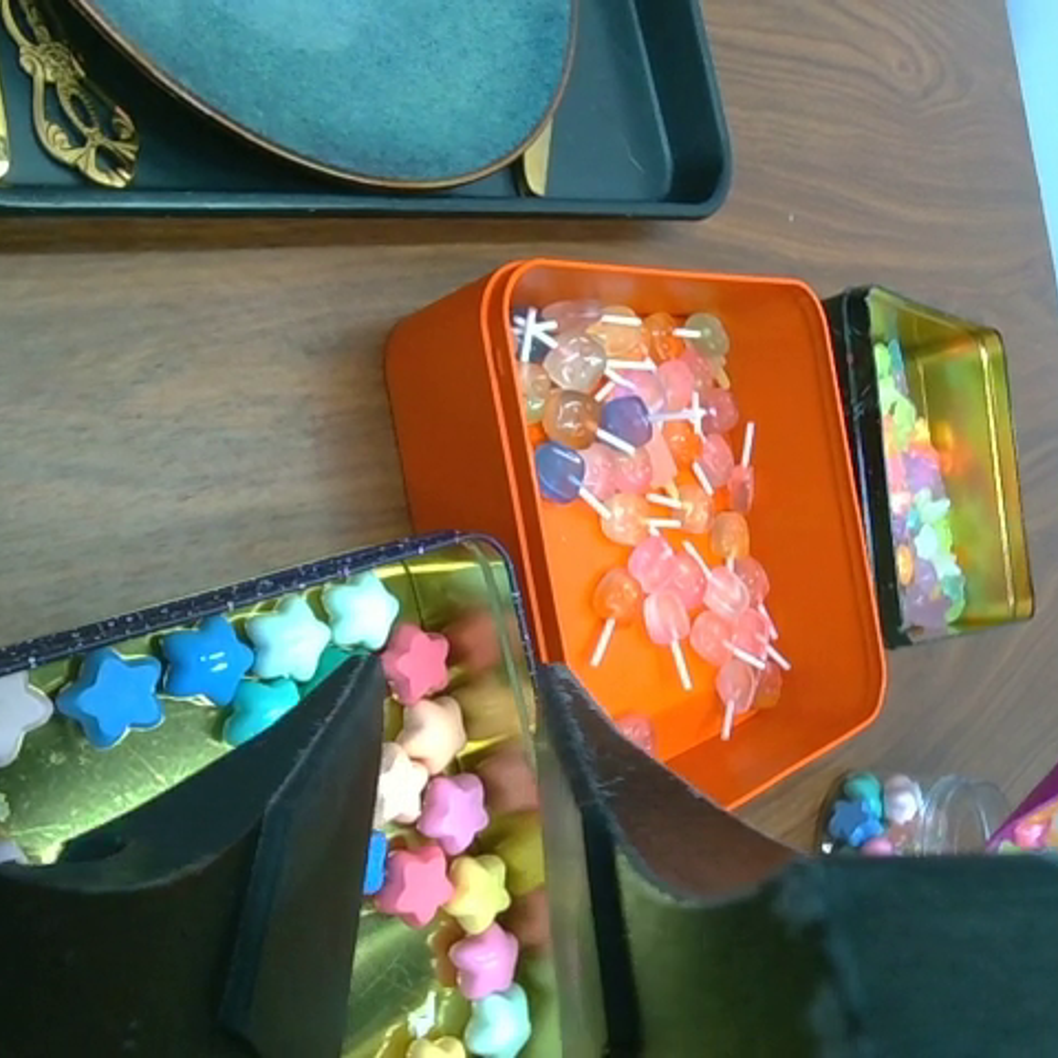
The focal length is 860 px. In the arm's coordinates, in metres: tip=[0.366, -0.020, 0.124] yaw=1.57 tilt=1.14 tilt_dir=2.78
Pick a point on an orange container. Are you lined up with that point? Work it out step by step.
Orange container: pixel (459, 424)
Going straight down, the gripper lands at: (240, 678)
Offset right in the picture ~ 0.056 m
Offset up in the picture ~ 0.075 m
Picture right, in the arm's axes = (cos(yaw), sin(yaw)) = (cos(1.57), sin(1.57)) = (0.001, 1.000)
Picture up, in the arm's axes = (-sin(yaw), cos(yaw)) = (-1.000, 0.001)
Move = offset right * picture right + offset up * picture up = 0.056 * (0.001, 1.000) + 0.075 * (-1.000, 0.001) = (-0.075, 0.056) m
Goal = tip + move = (0.366, -0.020) + (-0.075, 0.056) = (0.291, 0.036) m
Distance to move = sqrt((-0.075)**2 + 0.056**2) = 0.094 m
Lined up (within 0.02 m)? 0.094 >= 0.02, so no
